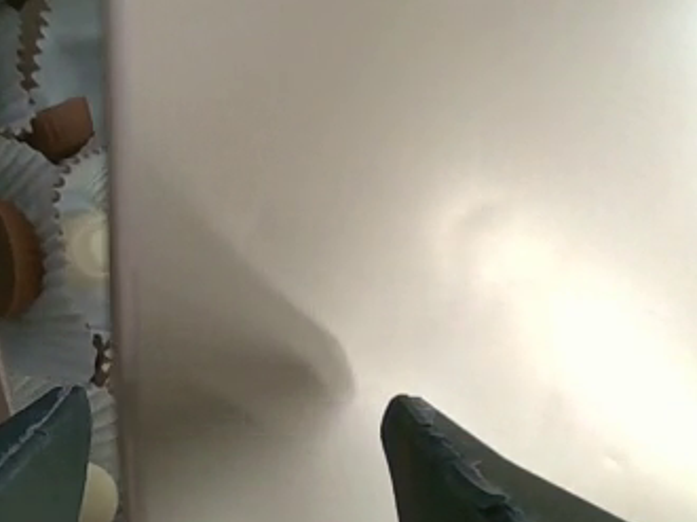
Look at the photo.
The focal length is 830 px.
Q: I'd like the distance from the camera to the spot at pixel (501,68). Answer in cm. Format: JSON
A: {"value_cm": 16.5}
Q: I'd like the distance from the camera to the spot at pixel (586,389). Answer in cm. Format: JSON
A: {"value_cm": 17.8}
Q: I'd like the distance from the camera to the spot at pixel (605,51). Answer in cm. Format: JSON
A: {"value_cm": 17.2}
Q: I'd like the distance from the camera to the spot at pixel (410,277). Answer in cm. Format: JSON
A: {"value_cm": 16.2}
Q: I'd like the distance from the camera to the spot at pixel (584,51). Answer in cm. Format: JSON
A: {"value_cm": 17.1}
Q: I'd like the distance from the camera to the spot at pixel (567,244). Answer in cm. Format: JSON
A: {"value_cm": 17.3}
